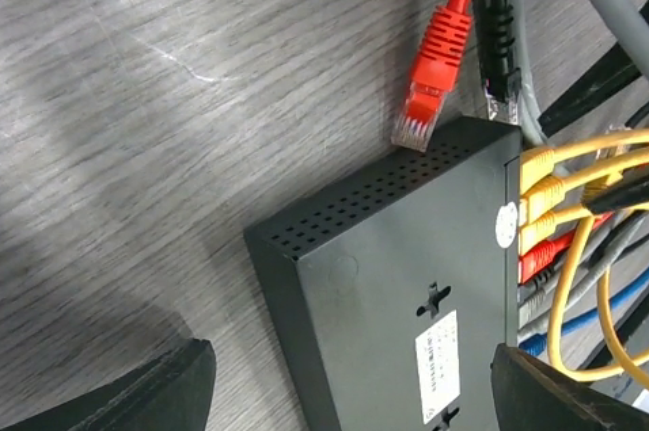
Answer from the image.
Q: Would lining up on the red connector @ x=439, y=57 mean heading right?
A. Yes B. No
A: A
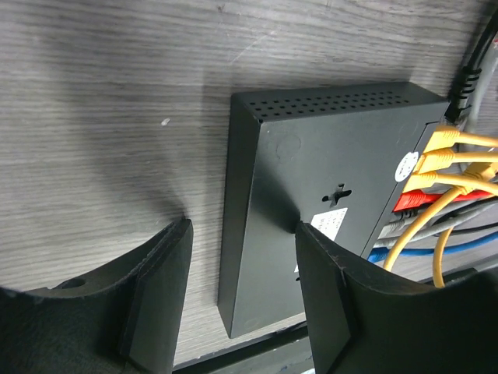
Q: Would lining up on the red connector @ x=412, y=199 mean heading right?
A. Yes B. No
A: A
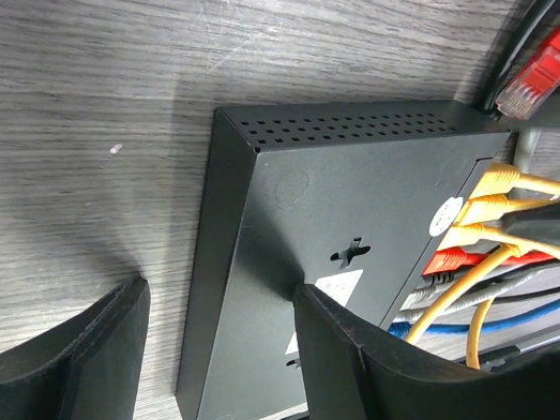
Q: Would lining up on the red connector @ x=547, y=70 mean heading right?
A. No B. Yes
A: B
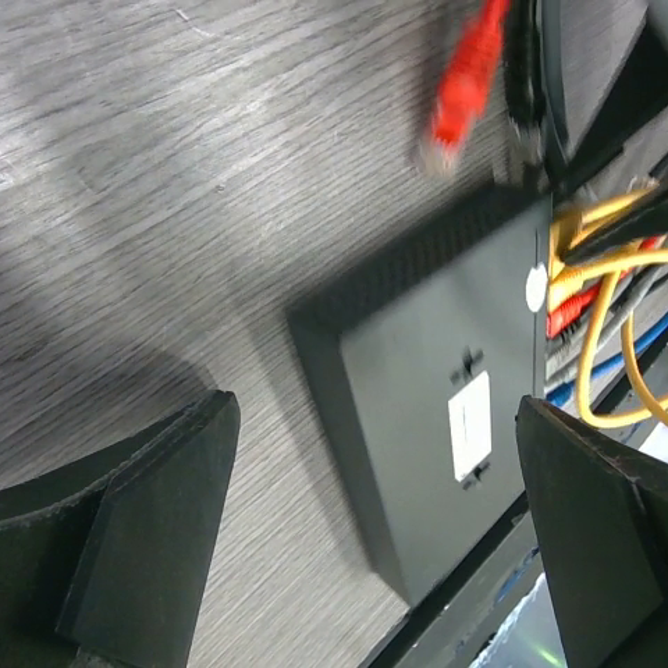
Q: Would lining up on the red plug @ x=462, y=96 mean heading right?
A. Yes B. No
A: A
